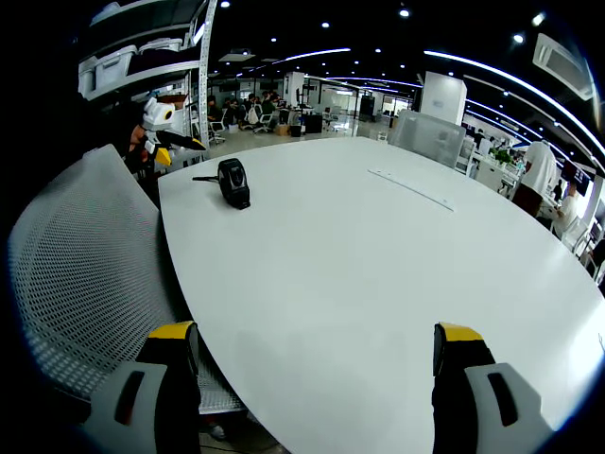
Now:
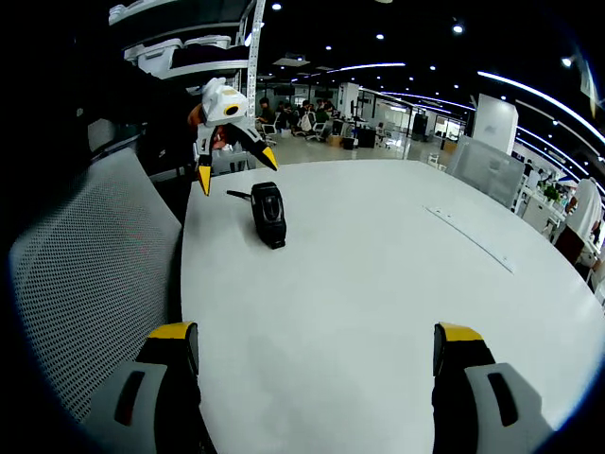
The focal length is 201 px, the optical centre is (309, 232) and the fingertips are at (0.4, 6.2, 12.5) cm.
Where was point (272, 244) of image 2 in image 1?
[240, 205]
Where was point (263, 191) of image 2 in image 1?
[228, 165]
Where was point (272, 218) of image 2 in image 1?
[238, 184]
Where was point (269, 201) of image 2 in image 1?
[235, 170]
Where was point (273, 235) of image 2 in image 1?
[240, 198]
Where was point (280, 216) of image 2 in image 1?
[244, 182]
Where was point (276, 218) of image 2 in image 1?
[241, 184]
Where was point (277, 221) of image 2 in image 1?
[242, 187]
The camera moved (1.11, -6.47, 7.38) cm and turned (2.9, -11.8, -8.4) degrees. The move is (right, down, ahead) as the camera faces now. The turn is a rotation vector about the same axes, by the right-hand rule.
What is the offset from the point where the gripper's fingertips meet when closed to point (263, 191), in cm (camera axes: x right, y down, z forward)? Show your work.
Same point in image 1: (228, 165)
Lens distortion: too large to triangulate
Depth ≈ 31.9 cm
Right of the camera ≈ -7.6 cm
Down from the camera ≈ -6.7 cm
Offset = (right, down, depth) − fingertips = (-7.6, -6.7, 31.9) − (0.4, 6.2, 12.5) = (-8.0, -12.9, 19.4) cm
If I closed now, would that point be between the fingertips? no
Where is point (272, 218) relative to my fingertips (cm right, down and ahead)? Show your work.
Same point in image 1: (238, 184)
Lens distortion: too large to triangulate
Depth ≈ 31.8 cm
Right of the camera = (x − centre x) × depth ÷ focal length = (272 − 309) × 31.8 ÷ 201 = -5.9 cm
Down from the camera = (y − centre y) × depth ÷ focal length = (218 − 232) × 31.8 ÷ 201 = -2.2 cm
Offset = (right, down, depth) − fingertips = (-5.9, -2.2, 31.8) − (0.4, 6.2, 12.5) = (-6.3, -8.4, 19.3) cm
If I closed now, would that point be between the fingertips? no
